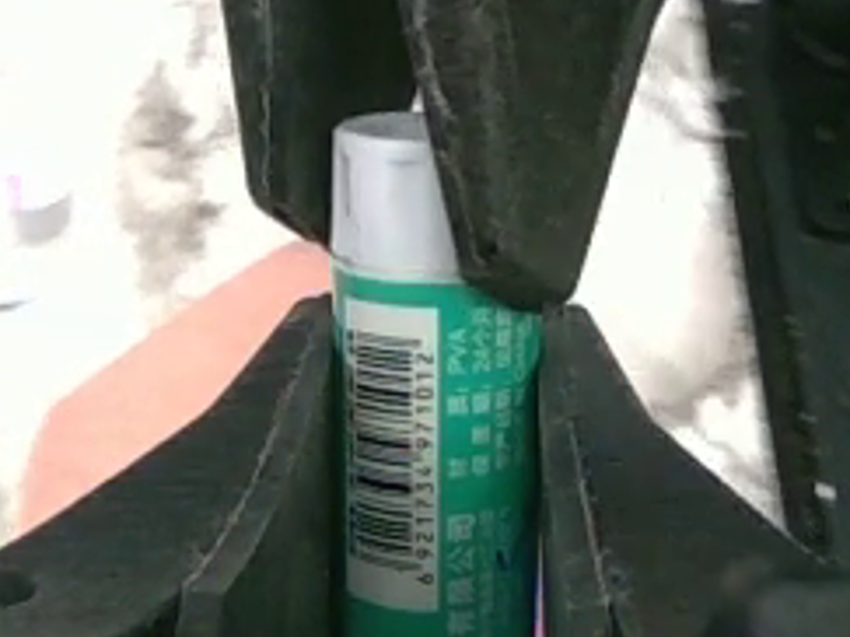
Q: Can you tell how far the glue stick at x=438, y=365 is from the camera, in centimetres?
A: 11.8
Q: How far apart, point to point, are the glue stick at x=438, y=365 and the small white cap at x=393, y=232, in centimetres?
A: 1.2
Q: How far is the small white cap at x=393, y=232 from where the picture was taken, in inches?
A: 4.7
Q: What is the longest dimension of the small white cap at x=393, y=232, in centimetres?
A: 1.4
